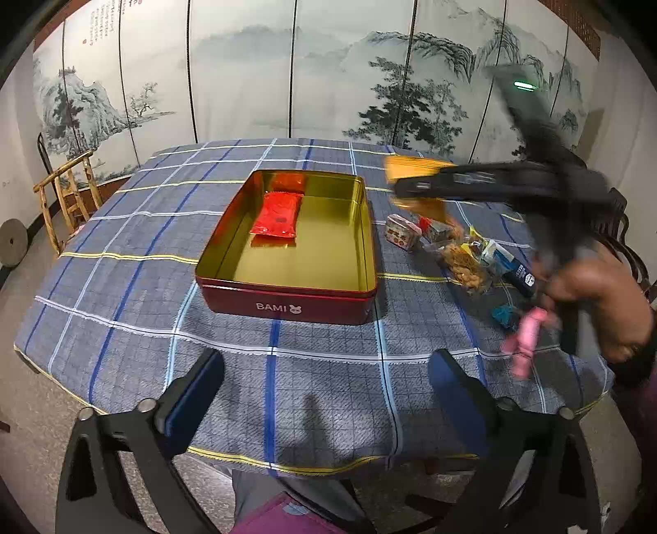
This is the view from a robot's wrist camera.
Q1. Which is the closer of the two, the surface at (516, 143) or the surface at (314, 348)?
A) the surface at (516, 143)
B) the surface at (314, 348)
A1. B

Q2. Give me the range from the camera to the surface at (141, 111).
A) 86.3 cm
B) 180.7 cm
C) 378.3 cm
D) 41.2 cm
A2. A

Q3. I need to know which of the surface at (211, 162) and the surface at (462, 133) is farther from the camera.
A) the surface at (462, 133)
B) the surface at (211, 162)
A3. A

